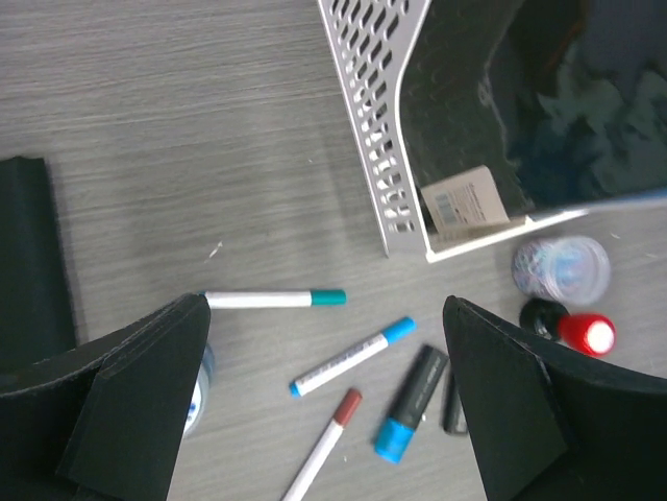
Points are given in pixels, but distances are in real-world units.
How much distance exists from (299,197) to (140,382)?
0.867 ft

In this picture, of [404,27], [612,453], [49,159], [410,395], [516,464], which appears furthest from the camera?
[410,395]

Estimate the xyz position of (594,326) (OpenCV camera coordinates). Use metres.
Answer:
(0.207, 0.058, 0.323)

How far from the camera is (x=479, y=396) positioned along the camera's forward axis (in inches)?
4.46

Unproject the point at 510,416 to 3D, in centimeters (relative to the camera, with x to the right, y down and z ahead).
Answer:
(4.1, 3.8, 9.5)

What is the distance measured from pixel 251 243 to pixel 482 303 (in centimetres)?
21.9

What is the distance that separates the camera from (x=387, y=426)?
1.178 ft

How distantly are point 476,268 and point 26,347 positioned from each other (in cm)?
37.5

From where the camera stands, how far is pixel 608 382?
0.068 metres

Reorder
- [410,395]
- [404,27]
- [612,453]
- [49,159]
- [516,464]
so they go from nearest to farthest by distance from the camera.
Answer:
1. [612,453]
2. [516,464]
3. [404,27]
4. [49,159]
5. [410,395]

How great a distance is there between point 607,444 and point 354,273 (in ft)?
0.980

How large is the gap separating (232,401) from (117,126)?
0.788ft

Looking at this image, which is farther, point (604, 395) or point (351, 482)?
point (351, 482)

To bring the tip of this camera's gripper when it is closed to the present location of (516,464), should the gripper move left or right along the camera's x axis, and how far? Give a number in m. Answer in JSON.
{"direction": "right", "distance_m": 0.044}

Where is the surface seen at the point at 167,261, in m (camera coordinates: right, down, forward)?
(-0.135, 0.007, 0.329)

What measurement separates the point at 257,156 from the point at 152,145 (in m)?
0.083

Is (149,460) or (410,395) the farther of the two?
(410,395)

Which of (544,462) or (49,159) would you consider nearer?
(544,462)

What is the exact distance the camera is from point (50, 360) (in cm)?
8.7

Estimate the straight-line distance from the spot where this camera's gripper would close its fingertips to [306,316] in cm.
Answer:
20.7

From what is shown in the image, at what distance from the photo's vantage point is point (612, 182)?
204 millimetres

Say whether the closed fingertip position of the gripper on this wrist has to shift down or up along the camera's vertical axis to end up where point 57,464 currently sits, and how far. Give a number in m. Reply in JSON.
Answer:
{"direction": "down", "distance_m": 0.018}

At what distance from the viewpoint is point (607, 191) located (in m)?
0.208

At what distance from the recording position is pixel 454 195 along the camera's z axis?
0.314 m

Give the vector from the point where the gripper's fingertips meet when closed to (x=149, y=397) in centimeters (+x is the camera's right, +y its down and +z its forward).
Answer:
(-4.3, 1.8, -4.8)

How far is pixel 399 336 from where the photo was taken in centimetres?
35.9

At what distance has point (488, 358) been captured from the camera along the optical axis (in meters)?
0.108
